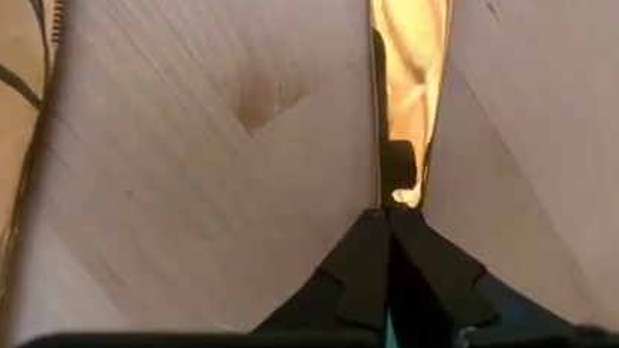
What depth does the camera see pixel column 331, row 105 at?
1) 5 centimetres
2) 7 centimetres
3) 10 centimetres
3) 10 centimetres
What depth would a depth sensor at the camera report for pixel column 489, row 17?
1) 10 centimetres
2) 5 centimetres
1) 10 centimetres
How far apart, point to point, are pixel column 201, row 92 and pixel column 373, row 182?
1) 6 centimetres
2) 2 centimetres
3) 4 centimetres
3) 4 centimetres
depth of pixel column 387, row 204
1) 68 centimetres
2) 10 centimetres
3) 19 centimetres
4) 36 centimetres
2) 10 centimetres
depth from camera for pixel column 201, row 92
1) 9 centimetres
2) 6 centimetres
1) 9 centimetres
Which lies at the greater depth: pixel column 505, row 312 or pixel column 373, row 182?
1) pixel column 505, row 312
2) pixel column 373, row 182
2) pixel column 373, row 182
